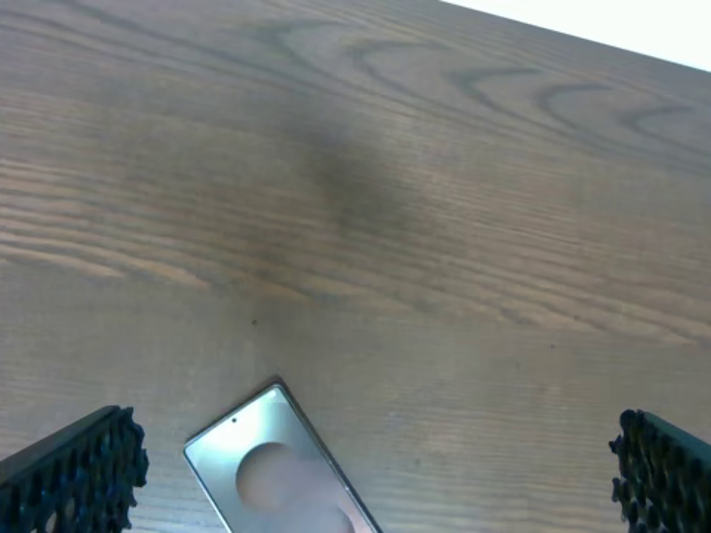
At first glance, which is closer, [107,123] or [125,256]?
[125,256]

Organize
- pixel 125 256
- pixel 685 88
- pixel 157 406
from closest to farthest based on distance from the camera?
1. pixel 157 406
2. pixel 125 256
3. pixel 685 88

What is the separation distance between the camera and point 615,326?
0.43 metres

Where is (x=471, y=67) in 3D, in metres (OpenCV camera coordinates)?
(0.122, -0.209, 0.495)

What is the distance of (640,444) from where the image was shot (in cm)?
8.4

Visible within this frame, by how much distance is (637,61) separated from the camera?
0.55m

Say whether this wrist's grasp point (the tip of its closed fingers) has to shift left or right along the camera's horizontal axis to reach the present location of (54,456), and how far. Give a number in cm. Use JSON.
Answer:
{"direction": "left", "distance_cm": 5.2}

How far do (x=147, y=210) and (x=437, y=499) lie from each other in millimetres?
312

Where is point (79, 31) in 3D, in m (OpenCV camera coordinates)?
(-0.235, -0.200, 0.424)

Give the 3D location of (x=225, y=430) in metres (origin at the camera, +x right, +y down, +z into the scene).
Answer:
(-0.089, 0.113, 0.338)

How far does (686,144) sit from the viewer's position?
0.52m

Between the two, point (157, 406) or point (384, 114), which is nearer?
point (157, 406)

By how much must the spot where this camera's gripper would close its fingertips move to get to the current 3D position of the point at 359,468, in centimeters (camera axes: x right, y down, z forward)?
(-0.3, 11.4, 25.7)

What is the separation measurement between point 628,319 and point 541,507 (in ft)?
0.63

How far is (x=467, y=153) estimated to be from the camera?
459 millimetres

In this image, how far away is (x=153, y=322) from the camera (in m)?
0.36

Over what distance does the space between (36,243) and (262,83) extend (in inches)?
8.82

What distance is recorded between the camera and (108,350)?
34.8 centimetres

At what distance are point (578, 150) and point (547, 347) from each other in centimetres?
21.7

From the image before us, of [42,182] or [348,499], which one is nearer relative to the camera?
[348,499]

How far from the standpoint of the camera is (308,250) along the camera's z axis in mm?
398

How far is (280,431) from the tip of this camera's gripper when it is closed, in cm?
26.7

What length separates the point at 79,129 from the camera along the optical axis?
39.6 cm

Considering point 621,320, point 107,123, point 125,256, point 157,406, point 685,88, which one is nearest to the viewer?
point 157,406

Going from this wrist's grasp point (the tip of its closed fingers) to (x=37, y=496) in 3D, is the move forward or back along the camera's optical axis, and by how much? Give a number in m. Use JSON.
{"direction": "back", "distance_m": 0.023}

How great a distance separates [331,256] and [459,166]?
0.514 feet

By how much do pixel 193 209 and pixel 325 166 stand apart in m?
0.12
